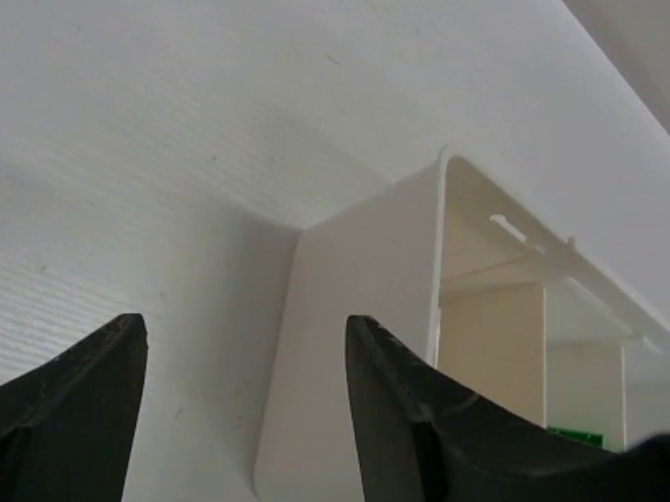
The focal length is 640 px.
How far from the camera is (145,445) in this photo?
0.225 m

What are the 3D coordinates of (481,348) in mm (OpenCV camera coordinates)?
(74, 50, 333)

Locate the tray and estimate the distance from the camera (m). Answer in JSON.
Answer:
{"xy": [329, 414], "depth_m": 0.230}

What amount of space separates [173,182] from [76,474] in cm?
17.8

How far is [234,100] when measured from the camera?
295mm

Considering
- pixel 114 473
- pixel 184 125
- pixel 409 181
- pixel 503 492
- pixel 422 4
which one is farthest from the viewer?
pixel 422 4

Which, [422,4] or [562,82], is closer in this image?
[422,4]

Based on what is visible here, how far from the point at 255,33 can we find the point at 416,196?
0.134 metres

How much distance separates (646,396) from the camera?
431 millimetres

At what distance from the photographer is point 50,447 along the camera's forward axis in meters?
0.083

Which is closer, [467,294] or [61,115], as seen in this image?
[61,115]

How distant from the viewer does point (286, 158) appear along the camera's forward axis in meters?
0.311

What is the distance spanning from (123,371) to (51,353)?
0.099m

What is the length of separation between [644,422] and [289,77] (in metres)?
0.314

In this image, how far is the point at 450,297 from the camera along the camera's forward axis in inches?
13.95

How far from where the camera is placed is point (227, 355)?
0.854 feet

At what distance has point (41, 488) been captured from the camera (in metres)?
0.080

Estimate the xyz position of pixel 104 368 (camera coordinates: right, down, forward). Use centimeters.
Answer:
(-4.1, 2.1, 11.1)
